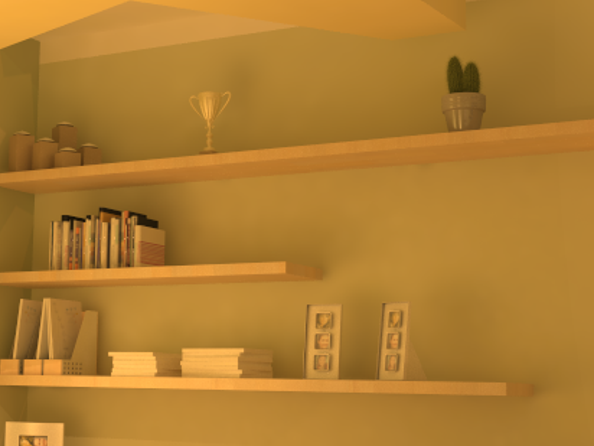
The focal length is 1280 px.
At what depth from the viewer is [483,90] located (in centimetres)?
451

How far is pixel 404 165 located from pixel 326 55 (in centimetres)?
53

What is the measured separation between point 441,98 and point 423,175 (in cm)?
34

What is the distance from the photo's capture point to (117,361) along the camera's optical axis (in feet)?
15.4

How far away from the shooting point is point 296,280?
15.5 ft

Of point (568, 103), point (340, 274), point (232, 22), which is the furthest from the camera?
point (232, 22)

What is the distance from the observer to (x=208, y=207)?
194 inches

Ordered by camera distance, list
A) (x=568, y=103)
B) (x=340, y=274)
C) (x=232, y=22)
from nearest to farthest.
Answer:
(x=568, y=103), (x=340, y=274), (x=232, y=22)

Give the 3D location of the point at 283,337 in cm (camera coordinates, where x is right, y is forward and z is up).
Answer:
(-5, 473, -42)

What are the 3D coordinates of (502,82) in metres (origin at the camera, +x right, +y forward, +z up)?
(0.70, 4.49, 0.48)

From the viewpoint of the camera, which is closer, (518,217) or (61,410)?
(518,217)

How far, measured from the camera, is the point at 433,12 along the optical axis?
13.8 ft

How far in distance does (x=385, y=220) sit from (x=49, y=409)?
162 centimetres

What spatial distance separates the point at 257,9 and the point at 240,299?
1201 millimetres

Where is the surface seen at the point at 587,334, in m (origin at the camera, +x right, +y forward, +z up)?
(0.93, 4.26, -0.36)

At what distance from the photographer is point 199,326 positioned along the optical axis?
16.0 feet

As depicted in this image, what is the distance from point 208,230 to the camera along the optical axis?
4.93 m

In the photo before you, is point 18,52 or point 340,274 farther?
point 18,52

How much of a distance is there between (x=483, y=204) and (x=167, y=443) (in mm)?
1509

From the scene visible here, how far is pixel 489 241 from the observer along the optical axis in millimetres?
4441

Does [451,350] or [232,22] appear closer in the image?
[451,350]

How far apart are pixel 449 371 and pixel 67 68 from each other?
2072 mm

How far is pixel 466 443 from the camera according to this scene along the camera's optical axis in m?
4.39
